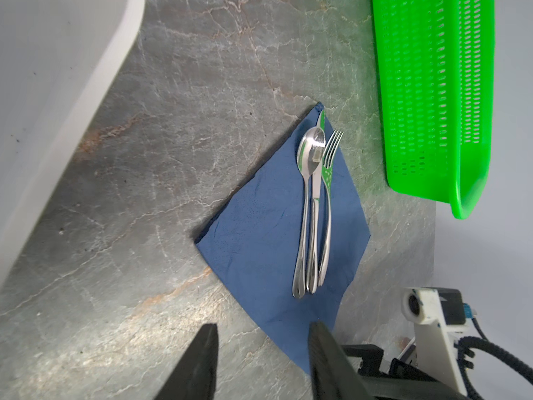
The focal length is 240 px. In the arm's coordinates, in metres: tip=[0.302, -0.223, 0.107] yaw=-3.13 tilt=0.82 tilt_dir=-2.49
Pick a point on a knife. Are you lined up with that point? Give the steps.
Knife: at (312, 262)
Where the gripper would land if lowered vertically: (166, 278)
Error right in the picture ≈ 0.158 m
Error up in the picture ≈ -0.016 m (measured in the arm's xy plane; from this camera angle, the point appears above the landing spot)
Picture right, in the arm's axes = (cos(yaw), sin(yaw)) = (cos(-3.13), sin(-3.13)) = (-1.000, -0.012)
Picture up, in the arm's axes = (-sin(yaw), cos(yaw)) = (0.012, -1.000)
Move = error right · picture right + error up · picture up = 0.158 · (-1.000, -0.012) + (-0.016) · (0.012, -1.000) = (-0.158, 0.014) m
Target = tip + move = (0.302, -0.223) + (-0.158, 0.014) = (0.144, -0.209) m
Distance to move = √((-0.158)² + 0.014²) = 0.159 m
Lined up (within 0.02 m)? 0.159 ≥ 0.02, so no
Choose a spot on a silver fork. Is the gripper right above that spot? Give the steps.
Silver fork: at (329, 154)
Where the gripper would land if lowered vertically: (166, 278)
Error right in the picture ≈ 0.183 m
Error up in the picture ≈ 0.098 m
Picture right, in the arm's axes = (cos(yaw), sin(yaw)) = (cos(-3.13), sin(-3.13)) = (-1.000, -0.012)
Picture up, in the arm's axes = (-sin(yaw), cos(yaw)) = (0.012, -1.000)
Move = error right · picture right + error up · picture up = 0.183 · (-1.000, -0.012) + 0.098 · (0.012, -1.000) = (-0.182, -0.100) m
Target = tip + move = (0.302, -0.223) + (-0.182, -0.100) = (0.120, -0.323) m
Distance to move = √((-0.182)² + (-0.100)²) = 0.208 m
Lined up (within 0.02 m)? 0.208 ≥ 0.02, so no
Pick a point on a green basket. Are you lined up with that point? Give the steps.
Green basket: at (433, 28)
Where the gripper would land if lowered vertically: (166, 278)
Error right in the picture ≈ 0.269 m
Error up in the picture ≈ 0.231 m
Picture right, in the arm's axes = (cos(yaw), sin(yaw)) = (cos(-3.13), sin(-3.13)) = (-1.000, -0.012)
Picture up, in the arm's axes = (-sin(yaw), cos(yaw)) = (0.012, -1.000)
Move = error right · picture right + error up · picture up = 0.269 · (-1.000, -0.012) + 0.231 · (0.012, -1.000) = (-0.266, -0.234) m
Target = tip + move = (0.302, -0.223) + (-0.266, -0.234) = (0.036, -0.457) m
Distance to move = √((-0.266)² + (-0.234)²) = 0.354 m
Lined up (within 0.02 m)? 0.354 ≥ 0.02, so no
